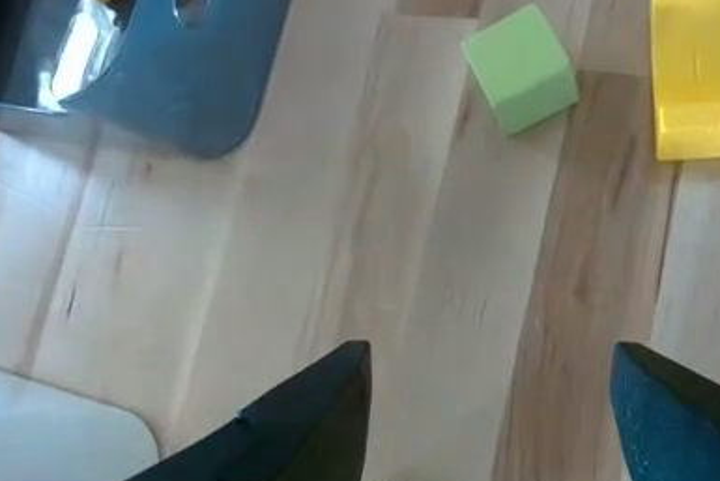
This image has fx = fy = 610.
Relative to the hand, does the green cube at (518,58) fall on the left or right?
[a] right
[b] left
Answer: [a] right
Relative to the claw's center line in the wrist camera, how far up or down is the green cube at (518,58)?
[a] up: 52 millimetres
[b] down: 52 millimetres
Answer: [a] up: 52 millimetres
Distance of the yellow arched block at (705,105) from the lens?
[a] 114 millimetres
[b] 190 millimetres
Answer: [b] 190 millimetres
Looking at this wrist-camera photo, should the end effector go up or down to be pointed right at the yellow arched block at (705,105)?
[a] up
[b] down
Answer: [a] up
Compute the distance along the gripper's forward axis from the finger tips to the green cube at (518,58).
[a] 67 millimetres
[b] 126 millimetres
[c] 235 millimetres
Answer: [b] 126 millimetres
